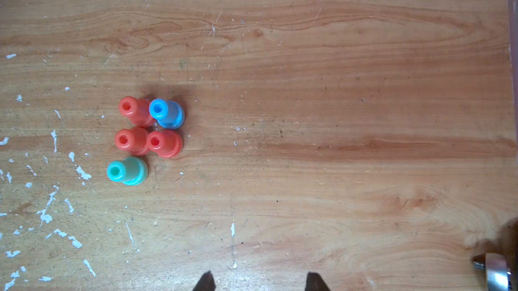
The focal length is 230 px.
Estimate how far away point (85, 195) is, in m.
0.23
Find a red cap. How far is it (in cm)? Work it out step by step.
Pixel: (133, 107)
Edges: (134, 125), (139, 98)
Size in the image = √((139 - 134)² + (125 - 98)²) = 27 px
Physical size ≈ 2.4 cm
Distance = focal length · physical size / size in the image = 230 · 2.4 / 27 = 20.4 cm
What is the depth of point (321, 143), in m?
0.23
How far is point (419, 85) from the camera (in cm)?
23.7
